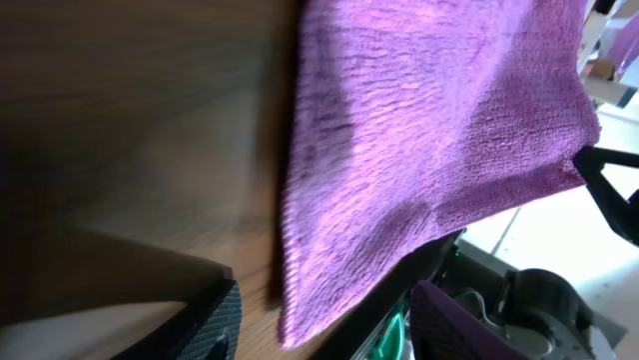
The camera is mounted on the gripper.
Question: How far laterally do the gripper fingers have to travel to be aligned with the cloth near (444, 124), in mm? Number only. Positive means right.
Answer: 68

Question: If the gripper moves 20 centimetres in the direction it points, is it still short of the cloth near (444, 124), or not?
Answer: No.

